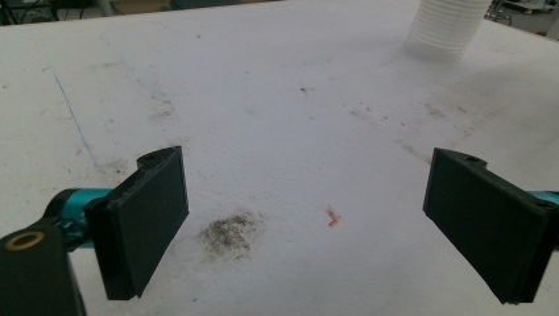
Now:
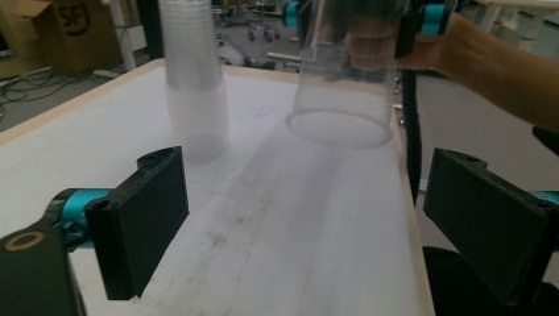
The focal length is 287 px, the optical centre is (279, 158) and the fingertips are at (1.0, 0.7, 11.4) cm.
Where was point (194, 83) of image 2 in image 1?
out of view
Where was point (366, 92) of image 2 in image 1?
out of view
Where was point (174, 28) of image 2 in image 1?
out of view
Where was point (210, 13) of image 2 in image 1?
out of view
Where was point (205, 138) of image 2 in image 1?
[436, 49]
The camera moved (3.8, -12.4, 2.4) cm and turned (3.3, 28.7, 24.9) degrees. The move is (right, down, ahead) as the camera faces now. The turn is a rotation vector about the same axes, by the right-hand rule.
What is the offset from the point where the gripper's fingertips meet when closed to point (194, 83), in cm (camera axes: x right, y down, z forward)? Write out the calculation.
In image 1: out of view, so can't triangulate
Estimated depth ≈ 31.8 cm
Right of the camera = (x - centre x) · depth / focal length = (194 - 279) · 31.8 / 287 = -9.4 cm
Down from the camera = (y - centre y) · depth / focal length = (83 - 158) · 31.8 / 287 = -8.3 cm
Offset = (right, down, depth) - fingertips = (-9.4, -8.3, 31.8) - (1.0, 0.7, 11.4) = (-10.4, -9.0, 20.4) cm
Between the fingers? no
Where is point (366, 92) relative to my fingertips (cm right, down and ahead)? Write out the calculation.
In image 1: out of view, so can't triangulate
Estimated depth ≈ 16.5 cm
Right of the camera = (x - centre x) · depth / focal length = (366 - 279) · 16.5 / 287 = 5.0 cm
Down from the camera = (y - centre y) · depth / focal length = (92 - 158) · 16.5 / 287 = -3.8 cm
Offset = (right, down, depth) - fingertips = (5.0, -3.8, 16.5) - (1.0, 0.7, 11.4) = (4.0, -4.5, 5.1) cm
Between the fingers? no
